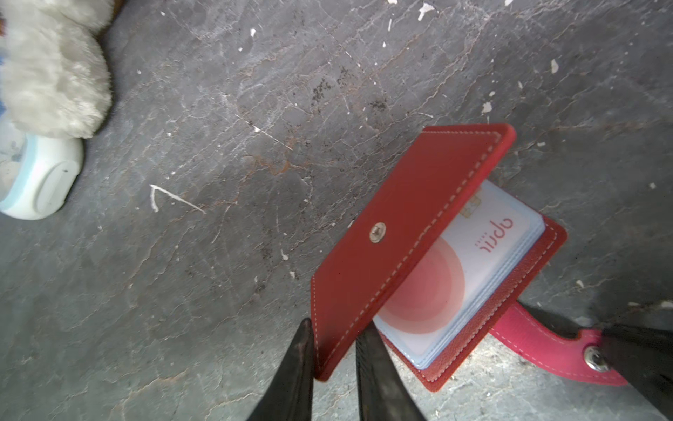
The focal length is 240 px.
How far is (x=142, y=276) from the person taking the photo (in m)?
0.208

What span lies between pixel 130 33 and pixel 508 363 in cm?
40.5

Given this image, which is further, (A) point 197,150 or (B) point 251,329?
(A) point 197,150

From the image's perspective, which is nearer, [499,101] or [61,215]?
[499,101]

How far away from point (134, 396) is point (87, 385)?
2.49 inches

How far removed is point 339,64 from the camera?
6.59 inches

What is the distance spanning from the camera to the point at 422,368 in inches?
4.92

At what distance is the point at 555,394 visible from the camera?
0.378ft

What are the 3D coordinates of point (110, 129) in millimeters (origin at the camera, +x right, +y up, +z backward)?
(-230, 67, -240)

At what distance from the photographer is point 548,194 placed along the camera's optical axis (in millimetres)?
124

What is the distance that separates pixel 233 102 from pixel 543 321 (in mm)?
243

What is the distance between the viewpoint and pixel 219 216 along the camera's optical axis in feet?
0.615

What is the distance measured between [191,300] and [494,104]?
249 mm

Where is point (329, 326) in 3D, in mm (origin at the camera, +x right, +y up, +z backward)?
(-2, -46, -91)

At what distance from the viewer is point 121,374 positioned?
0.205 metres

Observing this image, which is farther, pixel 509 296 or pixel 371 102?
pixel 371 102

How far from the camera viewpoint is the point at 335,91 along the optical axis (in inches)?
6.55
